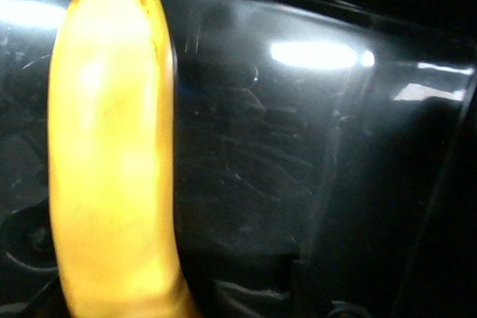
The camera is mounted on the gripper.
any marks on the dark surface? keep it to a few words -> thin, pale scratch-like lines
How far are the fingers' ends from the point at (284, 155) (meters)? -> 0.076 metres
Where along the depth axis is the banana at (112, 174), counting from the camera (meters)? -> 0.096 metres
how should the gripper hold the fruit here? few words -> gently, so it doesn't bruise
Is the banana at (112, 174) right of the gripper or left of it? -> left
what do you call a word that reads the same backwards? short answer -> a palindrome
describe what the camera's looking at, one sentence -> A yellow banana lies along the left side of a shiny black surface that reflects bright lights.
